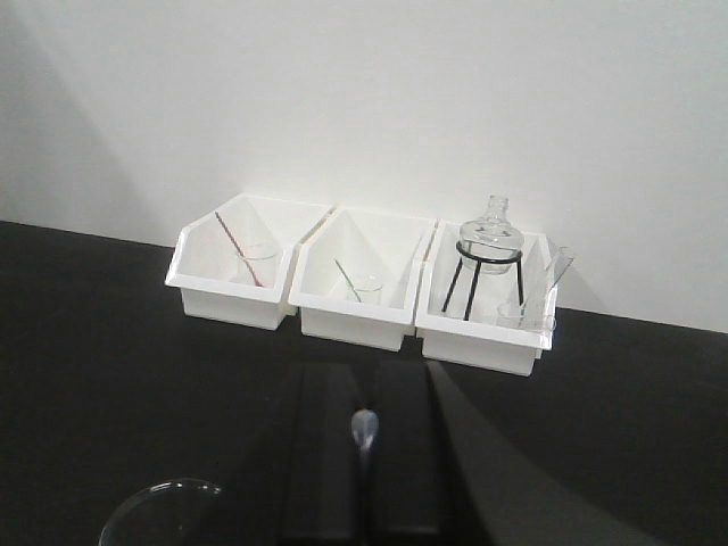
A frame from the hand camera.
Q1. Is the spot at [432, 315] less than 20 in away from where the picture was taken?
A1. No

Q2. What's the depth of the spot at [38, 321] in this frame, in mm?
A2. That's 705 mm.

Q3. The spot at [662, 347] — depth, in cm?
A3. Approximately 75.8 cm.

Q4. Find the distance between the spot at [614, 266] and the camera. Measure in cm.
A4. That's 80.8 cm.

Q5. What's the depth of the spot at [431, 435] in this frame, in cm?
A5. Somewhere near 9.2 cm.

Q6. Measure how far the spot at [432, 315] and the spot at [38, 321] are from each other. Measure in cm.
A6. approx 48.9 cm

